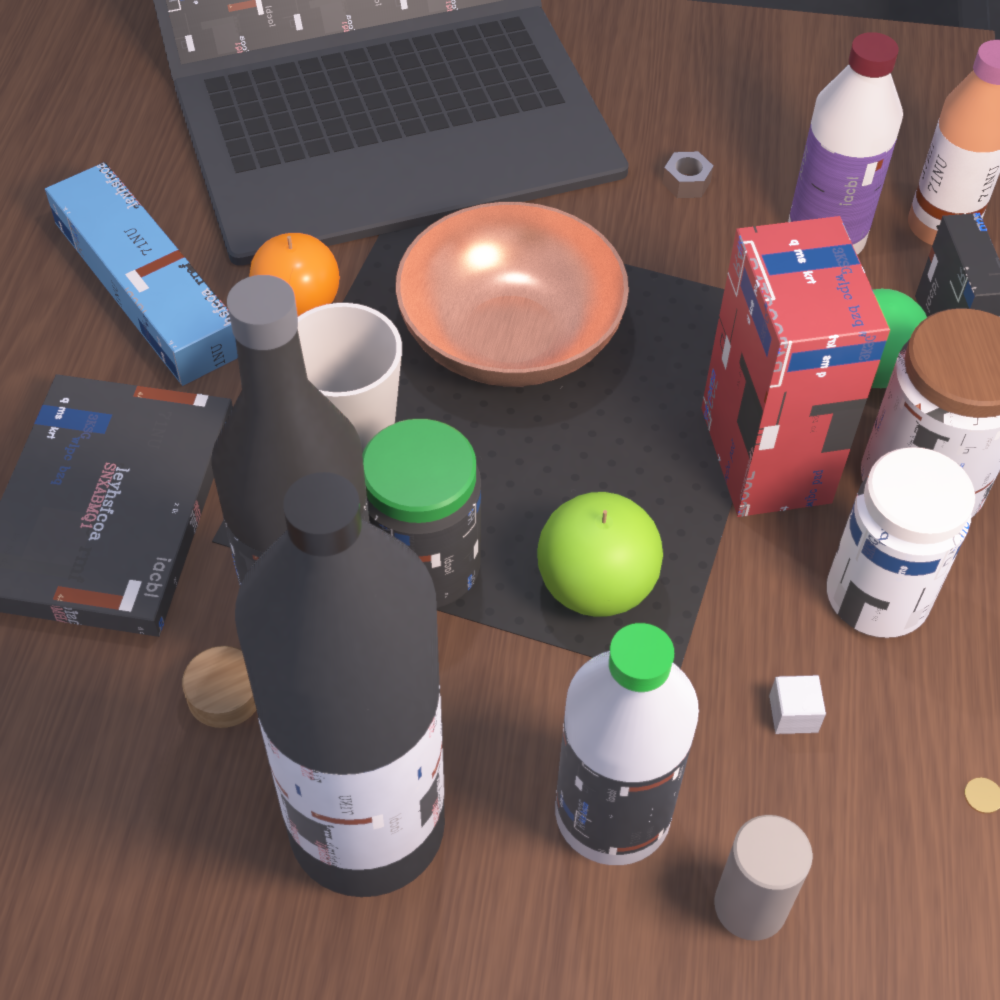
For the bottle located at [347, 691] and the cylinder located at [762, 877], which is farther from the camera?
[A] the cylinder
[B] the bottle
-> [A] the cylinder
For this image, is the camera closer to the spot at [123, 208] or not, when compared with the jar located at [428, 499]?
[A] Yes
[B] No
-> [B] No
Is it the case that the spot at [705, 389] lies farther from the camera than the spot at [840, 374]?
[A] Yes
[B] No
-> [A] Yes
